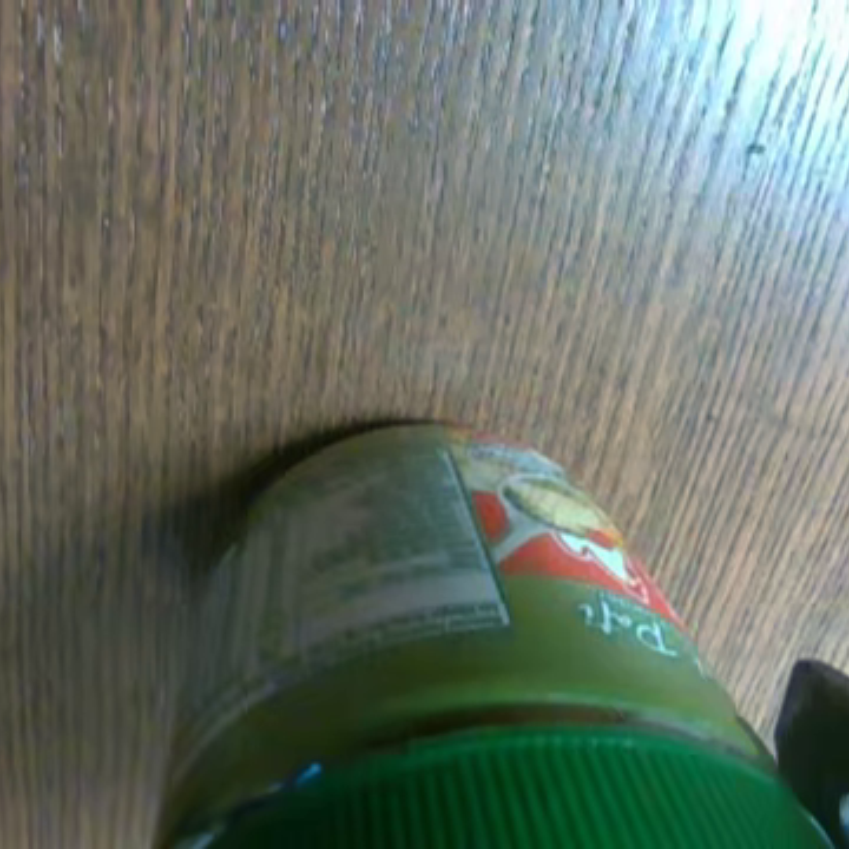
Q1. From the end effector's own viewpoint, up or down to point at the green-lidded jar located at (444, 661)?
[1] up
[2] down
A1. 1

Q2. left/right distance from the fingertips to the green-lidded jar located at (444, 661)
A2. 0.5 centimetres right

